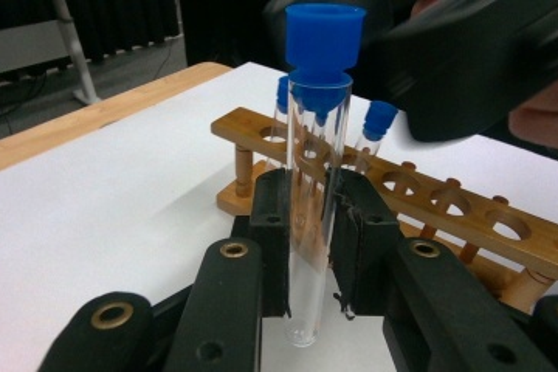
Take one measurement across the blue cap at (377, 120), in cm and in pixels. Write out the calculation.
Actual span ≈ 1.5 cm
Edges: (366, 115), (390, 127)
Span in pixels = √((390 − 366)² + (127 − 115)²) = 27 px
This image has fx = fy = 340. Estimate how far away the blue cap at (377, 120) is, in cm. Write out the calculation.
Distance from the camera = focal length × actual span ÷ span in pixels = 340 × 1.5 ÷ 27 = 18.9 cm
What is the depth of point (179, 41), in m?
2.467
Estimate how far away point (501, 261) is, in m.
0.272
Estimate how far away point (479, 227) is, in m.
0.178
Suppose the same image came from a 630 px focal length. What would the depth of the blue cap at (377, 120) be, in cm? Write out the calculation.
Distance from the camera = focal length × actual span ÷ span in pixels = 630 × 1.5 ÷ 27 = 35.0 cm
